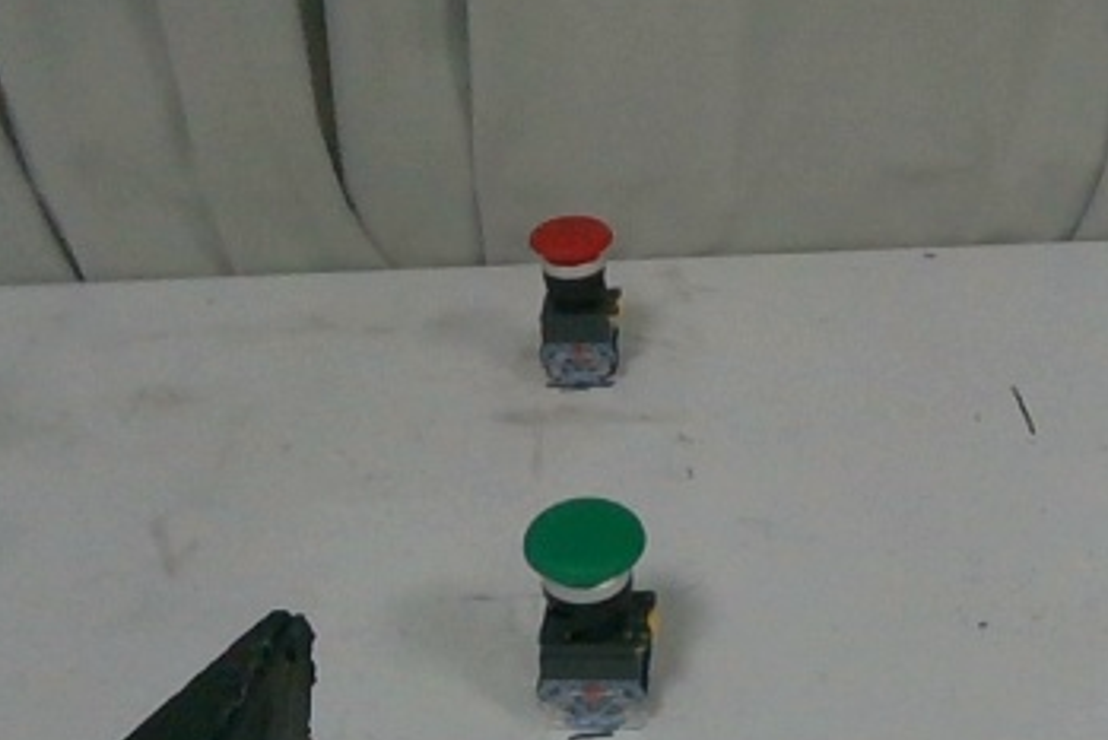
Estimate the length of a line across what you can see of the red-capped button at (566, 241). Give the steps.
Real size: about 3.6 cm
Edge pixels: (531, 241), (611, 241)
Size in the image = 611 - 531 = 80 px
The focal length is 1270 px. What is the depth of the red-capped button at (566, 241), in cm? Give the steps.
Depth = focal length * real size / size in the image = 1270 * 3.6 / 80 = 57.1 cm
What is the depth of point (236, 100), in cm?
63.5
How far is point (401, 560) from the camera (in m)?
0.506
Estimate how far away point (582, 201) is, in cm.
69.4
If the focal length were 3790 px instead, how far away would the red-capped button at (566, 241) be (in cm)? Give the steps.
Depth = focal length * real size / size in the image = 3790 * 3.6 / 80 = 170.6 cm
